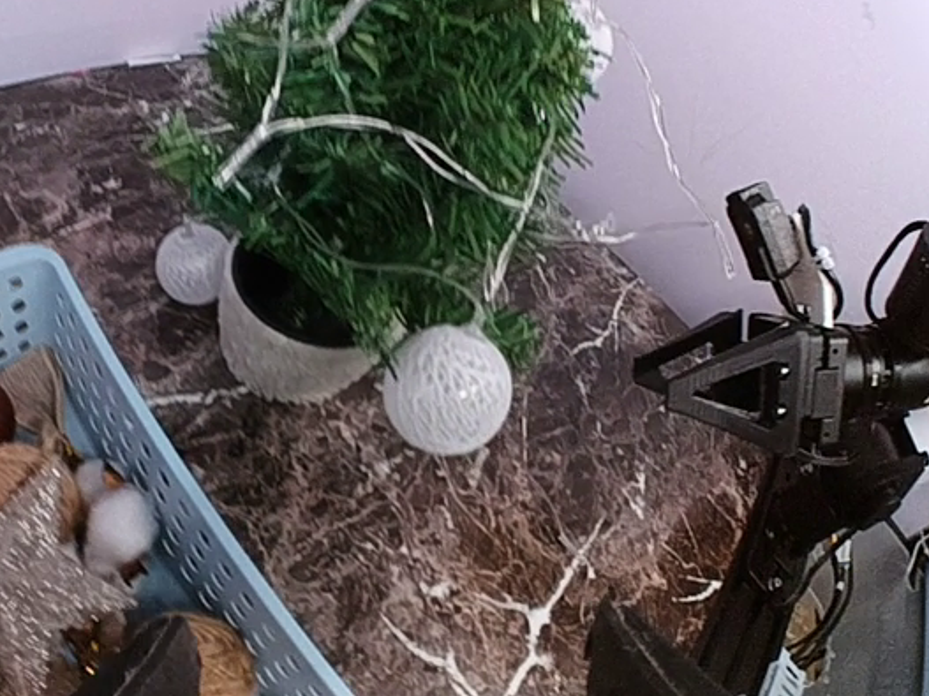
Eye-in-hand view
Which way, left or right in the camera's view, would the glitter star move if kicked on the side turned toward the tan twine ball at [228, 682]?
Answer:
left
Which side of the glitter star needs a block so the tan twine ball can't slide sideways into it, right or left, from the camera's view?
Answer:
right
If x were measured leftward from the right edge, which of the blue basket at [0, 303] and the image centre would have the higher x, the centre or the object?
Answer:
the object
